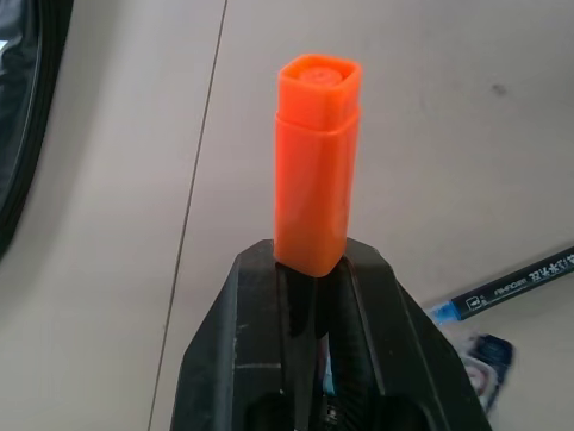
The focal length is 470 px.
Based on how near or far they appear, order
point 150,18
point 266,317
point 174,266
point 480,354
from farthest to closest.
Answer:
point 150,18 → point 174,266 → point 480,354 → point 266,317

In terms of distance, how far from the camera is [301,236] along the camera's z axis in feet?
0.251

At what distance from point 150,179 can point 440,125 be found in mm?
154

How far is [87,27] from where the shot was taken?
30.6cm

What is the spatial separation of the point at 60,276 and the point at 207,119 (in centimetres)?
12.2

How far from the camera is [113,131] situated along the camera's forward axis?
27.8 cm

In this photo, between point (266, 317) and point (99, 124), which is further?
point (99, 124)

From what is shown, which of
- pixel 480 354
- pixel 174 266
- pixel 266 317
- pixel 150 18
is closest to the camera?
pixel 266 317

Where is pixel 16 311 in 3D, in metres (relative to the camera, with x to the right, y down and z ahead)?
(-0.156, 0.055, 0.257)

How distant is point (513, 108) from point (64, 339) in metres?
0.253

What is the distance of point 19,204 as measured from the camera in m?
0.268

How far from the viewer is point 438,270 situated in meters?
0.210

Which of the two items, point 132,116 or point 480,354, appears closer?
point 480,354

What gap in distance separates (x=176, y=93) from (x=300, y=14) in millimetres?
83

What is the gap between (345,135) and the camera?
69 millimetres

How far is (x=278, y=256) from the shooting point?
0.263 ft

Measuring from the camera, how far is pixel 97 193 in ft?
0.878

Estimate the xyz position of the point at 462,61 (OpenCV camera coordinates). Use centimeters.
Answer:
(8.5, -7.5, 23.7)

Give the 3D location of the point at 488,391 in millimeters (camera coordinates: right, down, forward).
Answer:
(80, 70, 191)

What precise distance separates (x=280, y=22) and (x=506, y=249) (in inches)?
6.72

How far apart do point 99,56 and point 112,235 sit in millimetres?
123

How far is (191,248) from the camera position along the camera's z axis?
24.3 cm

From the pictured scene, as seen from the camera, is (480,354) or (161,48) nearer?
(480,354)
